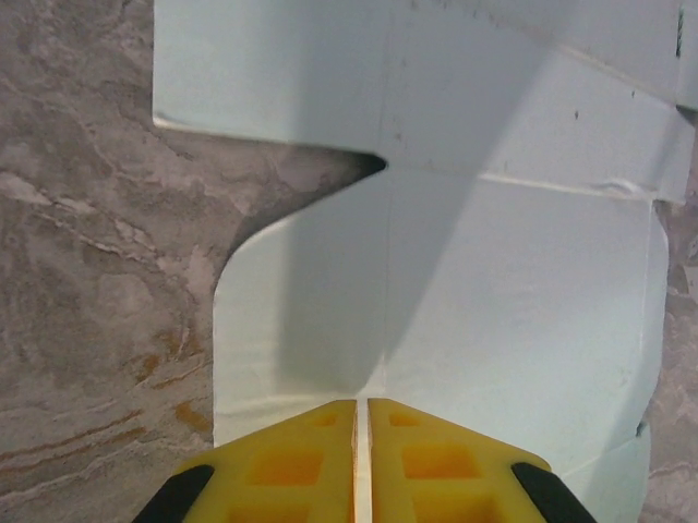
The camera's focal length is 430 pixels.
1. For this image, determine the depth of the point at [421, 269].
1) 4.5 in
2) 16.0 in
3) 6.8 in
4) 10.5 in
1) 4.5 in
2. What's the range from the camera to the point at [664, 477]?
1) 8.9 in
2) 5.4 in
1) 8.9 in
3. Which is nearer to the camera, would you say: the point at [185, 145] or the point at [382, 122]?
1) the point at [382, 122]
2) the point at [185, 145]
2) the point at [185, 145]
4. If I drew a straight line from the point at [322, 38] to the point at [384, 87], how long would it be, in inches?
0.7 in
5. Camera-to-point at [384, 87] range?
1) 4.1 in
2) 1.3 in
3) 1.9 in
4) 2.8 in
1) 4.1 in
